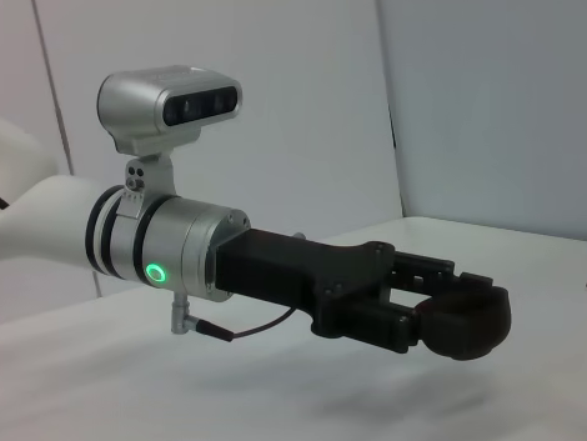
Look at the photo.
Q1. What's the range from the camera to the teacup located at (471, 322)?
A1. Estimated at 36.6cm.

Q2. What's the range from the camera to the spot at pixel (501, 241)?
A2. Estimated at 79.1cm.

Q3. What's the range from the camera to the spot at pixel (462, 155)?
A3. Estimated at 87.7cm.

